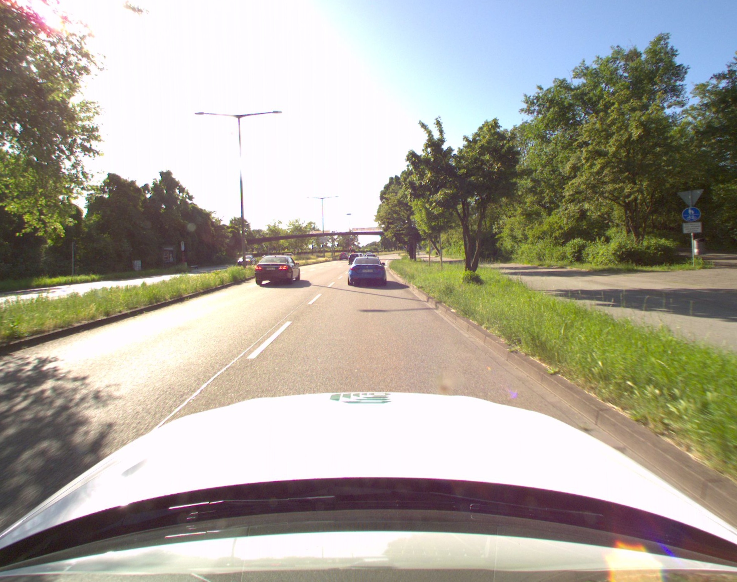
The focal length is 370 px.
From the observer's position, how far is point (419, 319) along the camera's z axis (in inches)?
350

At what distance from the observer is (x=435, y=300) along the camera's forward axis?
37.0 feet

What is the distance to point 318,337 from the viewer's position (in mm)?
7164

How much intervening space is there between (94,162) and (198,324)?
484 cm

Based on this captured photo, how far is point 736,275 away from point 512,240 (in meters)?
20.2

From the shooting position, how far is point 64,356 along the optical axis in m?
5.82

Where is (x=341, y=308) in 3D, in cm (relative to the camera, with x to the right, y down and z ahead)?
(-79, 47, 1069)

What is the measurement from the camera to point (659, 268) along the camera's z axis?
16.3m

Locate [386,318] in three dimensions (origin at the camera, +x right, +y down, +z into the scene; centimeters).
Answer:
(40, 62, 917)

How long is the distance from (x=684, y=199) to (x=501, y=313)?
33.7 meters

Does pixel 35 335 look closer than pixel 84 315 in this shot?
Yes

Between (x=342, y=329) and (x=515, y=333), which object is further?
(x=342, y=329)

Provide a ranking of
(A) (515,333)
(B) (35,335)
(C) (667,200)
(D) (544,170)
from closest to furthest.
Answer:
(A) (515,333) → (B) (35,335) → (D) (544,170) → (C) (667,200)

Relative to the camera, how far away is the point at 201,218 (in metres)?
56.8

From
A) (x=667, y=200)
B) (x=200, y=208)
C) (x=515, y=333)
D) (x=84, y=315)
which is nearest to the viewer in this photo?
(x=515, y=333)

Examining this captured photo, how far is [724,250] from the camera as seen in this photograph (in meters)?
24.6

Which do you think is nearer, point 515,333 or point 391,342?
point 515,333

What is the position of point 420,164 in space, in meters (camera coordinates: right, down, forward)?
(1.80, -4.37, 12.68)

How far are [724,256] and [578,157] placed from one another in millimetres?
9921

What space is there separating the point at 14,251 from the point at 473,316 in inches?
1566

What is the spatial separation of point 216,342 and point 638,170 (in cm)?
2078

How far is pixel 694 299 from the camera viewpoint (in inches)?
349

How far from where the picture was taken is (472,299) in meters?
9.22
